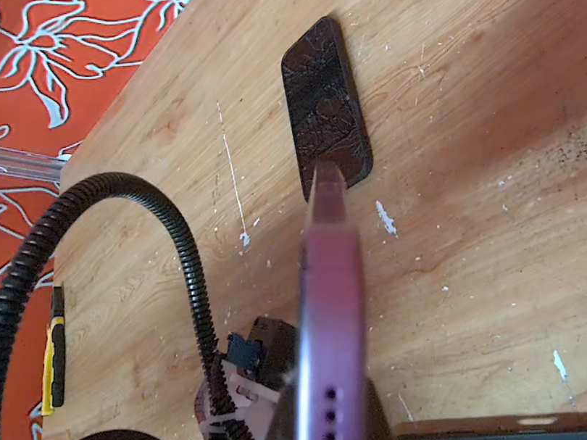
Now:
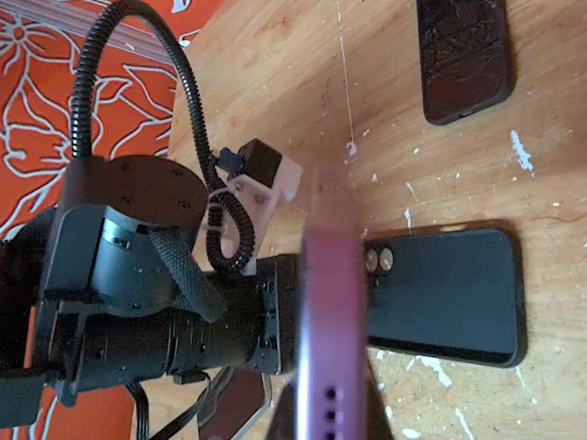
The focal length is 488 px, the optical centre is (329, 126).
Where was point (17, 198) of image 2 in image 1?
out of view
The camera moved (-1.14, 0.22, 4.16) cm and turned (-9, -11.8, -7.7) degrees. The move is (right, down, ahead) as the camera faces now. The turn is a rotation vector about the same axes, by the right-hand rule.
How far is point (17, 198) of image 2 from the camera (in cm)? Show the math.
Same point in image 1: out of view, so can't triangulate
Depth by eye: about 80.7 cm
